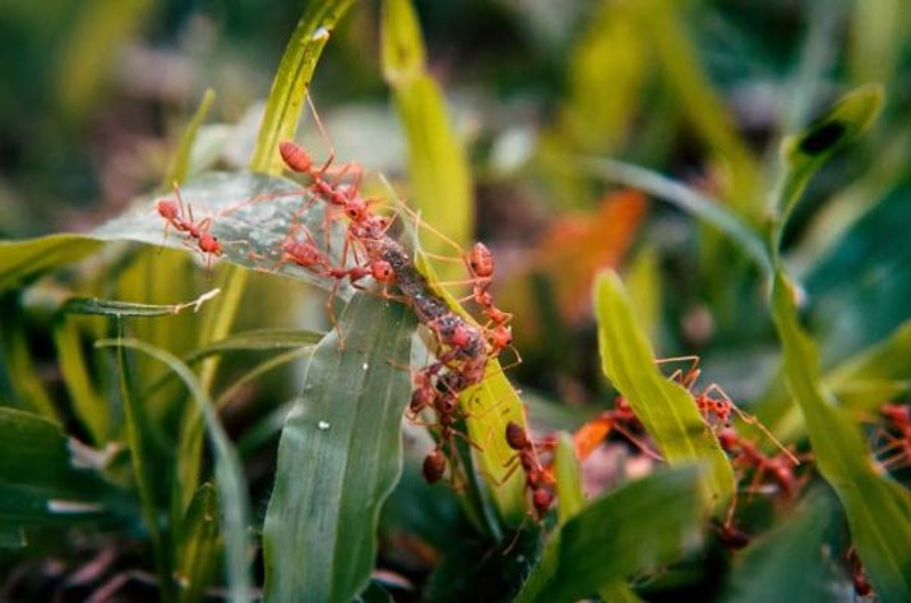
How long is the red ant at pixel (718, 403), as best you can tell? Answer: 1.3 cm
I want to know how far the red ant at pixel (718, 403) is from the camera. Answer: 11.4 cm
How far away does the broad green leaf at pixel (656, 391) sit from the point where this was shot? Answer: 10.7 cm
